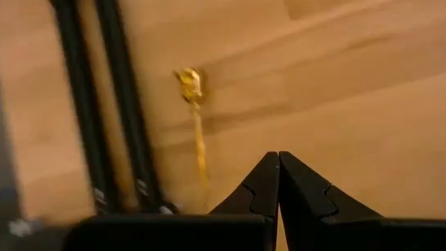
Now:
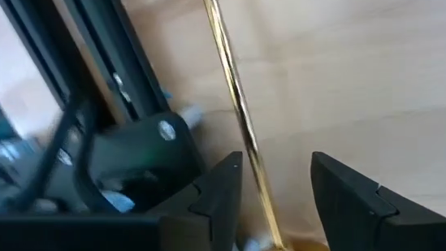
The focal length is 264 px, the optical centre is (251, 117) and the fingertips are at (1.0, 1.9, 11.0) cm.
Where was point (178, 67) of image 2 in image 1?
[175, 179]
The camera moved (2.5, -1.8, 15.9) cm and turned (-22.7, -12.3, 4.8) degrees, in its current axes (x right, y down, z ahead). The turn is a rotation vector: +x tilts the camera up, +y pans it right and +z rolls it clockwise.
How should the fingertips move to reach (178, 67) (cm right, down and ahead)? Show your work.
Same point in image 1: (175, 179)
Lens distortion: small
Corrected for the turn = (175, 179) rotated by (22.7, 12.3, -4.8) degrees = (236, 76)
Disparity in x = 236 - 178 = 58 px
Pixels from centre = 236 - 251 = -15 px
Depth = (focal length * move right - pixels from centre * move ahead) / disparity = (264 * 2.5 - (-15) * 15.9) / 58 = (660 - (-238.5)) / 58 = 898.5 / 58 = 15.5 cm
Right of the camera = (x - centre x) * depth / focal length = (178 - 251) * 15.5 / 264 = -4.3 cm
Down from the camera = (y - centre y) * depth / focal length = (67 - 117) * 15.5 / 264 = -2.9 cm
From the fingertips = (right, down, depth) - fingertips = (-4.3, -2.9, 15.5) - (1.0, 1.9, 11.0) = (-5.3, -4.8, 4.5) cm
If I closed now, would that point be between the fingertips? no
